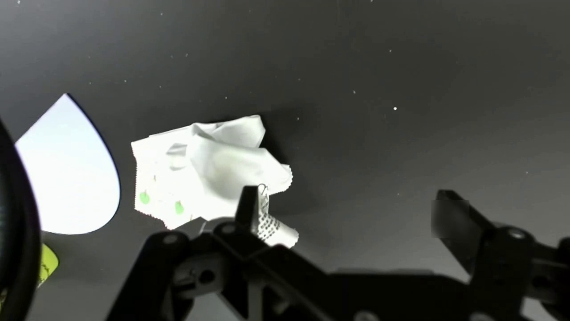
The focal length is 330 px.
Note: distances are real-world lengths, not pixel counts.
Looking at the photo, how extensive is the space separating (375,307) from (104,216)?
37.2cm

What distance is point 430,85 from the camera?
0.712 feet

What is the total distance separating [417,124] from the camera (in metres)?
0.235

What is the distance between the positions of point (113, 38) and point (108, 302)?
1.425ft

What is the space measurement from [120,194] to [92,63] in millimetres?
143

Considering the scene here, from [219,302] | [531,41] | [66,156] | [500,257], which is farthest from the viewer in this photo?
[219,302]

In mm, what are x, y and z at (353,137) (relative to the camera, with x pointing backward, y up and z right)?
(-252, 19, 51)

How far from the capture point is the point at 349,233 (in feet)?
1.039

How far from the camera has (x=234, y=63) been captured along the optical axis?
0.764ft

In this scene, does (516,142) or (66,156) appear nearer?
(516,142)

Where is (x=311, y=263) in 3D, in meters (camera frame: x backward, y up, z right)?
(-0.091, -0.028, 0.007)

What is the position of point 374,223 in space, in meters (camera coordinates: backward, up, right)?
(-0.302, -0.056, 0.081)

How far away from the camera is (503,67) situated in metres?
0.202

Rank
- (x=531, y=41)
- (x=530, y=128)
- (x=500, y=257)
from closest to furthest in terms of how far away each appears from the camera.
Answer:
(x=500, y=257)
(x=531, y=41)
(x=530, y=128)

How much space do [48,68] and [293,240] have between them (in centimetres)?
24.1

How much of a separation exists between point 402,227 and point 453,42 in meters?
0.166

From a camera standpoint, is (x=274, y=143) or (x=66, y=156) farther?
(x=66, y=156)

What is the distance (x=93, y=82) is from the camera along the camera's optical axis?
26.5 cm

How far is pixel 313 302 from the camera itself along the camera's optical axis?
0.245 feet

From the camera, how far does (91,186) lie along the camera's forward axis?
34.3 centimetres

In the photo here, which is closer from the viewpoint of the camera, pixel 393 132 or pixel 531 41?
pixel 531 41

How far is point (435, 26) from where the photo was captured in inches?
7.70

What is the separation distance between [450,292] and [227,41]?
0.199 m
